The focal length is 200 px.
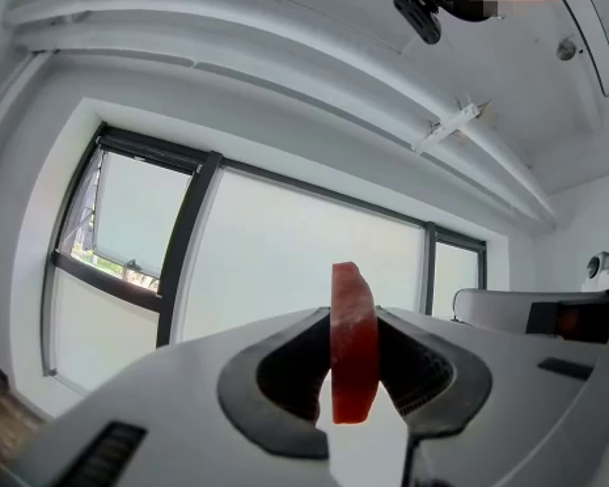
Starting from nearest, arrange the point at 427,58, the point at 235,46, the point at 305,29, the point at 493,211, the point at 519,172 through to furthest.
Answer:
the point at 305,29
the point at 235,46
the point at 519,172
the point at 427,58
the point at 493,211

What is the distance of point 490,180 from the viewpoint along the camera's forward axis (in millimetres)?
890

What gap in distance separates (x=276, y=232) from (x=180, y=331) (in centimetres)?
77.7

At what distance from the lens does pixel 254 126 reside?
0.867 m

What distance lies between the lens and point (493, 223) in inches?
49.63

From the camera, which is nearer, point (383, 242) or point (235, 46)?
point (235, 46)

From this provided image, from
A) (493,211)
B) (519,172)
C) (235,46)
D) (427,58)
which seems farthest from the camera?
(493,211)

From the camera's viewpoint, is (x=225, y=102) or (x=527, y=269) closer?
(x=225, y=102)

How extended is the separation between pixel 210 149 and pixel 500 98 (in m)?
2.372

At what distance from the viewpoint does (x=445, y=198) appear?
1124 millimetres

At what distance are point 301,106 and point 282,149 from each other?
0.254 m

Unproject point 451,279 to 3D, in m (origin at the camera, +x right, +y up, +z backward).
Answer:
(1.254, -0.363, -1.441)

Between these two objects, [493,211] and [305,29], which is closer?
[305,29]

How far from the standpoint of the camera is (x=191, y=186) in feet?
3.373

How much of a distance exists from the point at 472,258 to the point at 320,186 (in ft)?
5.479

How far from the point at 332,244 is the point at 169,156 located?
43.81 inches

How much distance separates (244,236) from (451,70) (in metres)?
1.975

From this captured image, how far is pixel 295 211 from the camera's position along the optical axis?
1234 millimetres

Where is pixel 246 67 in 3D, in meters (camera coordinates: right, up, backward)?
(-0.276, 0.699, -0.630)

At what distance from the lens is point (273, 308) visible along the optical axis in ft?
3.784

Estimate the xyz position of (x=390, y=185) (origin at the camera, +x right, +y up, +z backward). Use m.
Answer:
(0.488, 0.329, -1.019)

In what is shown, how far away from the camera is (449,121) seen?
0.613m

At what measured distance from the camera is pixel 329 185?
3.770ft
